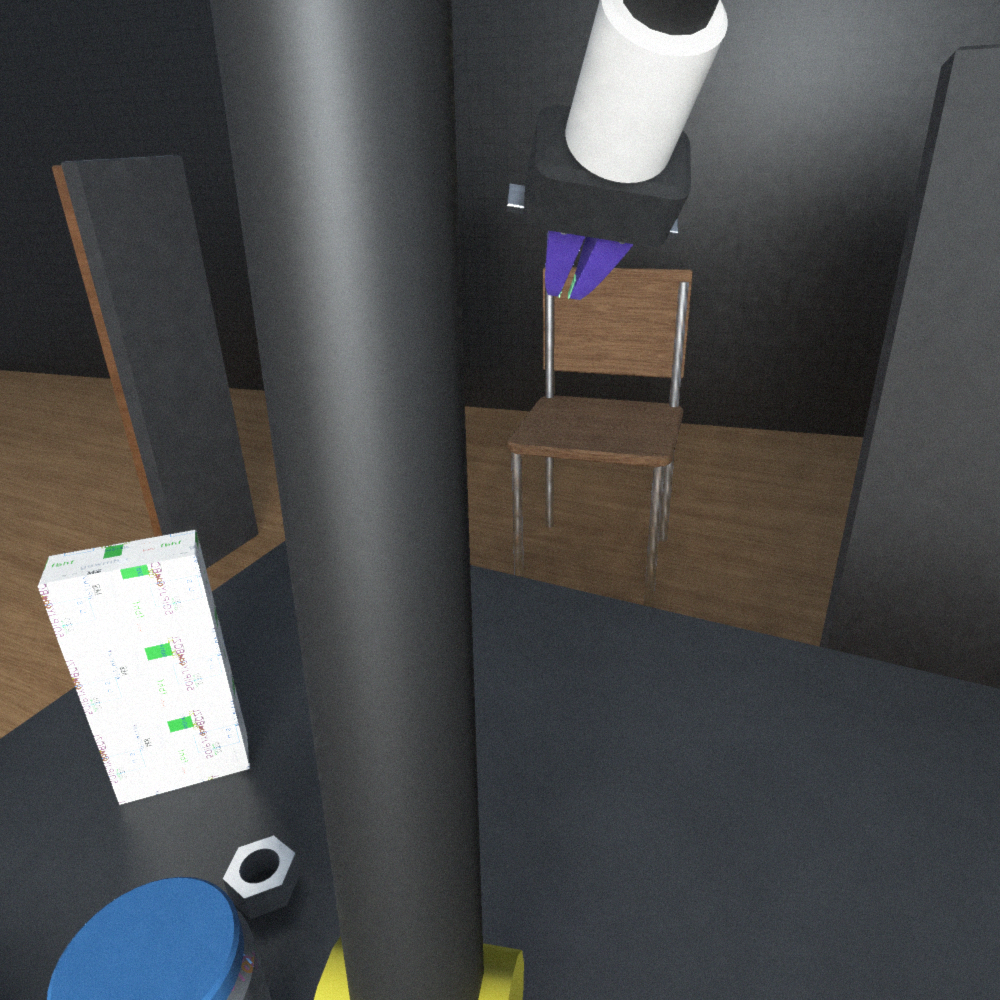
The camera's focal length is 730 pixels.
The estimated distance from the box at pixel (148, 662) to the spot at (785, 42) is 298 cm.
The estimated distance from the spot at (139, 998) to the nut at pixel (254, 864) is 18 cm.
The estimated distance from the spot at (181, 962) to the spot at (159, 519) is 205 cm.
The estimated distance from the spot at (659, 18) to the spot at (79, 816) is 61 cm.
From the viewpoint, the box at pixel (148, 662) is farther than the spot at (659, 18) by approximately 19 cm.
